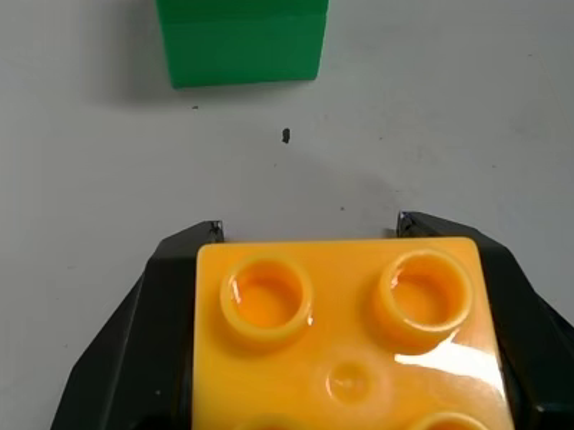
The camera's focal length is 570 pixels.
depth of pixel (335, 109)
~4.9 in
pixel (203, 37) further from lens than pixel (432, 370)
Yes
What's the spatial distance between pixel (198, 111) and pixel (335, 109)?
~1.2 in
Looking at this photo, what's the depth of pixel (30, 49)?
~5.1 in
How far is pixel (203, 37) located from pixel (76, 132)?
~1.3 in
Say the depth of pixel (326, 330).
~2.6 in
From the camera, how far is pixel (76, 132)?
~4.7 in
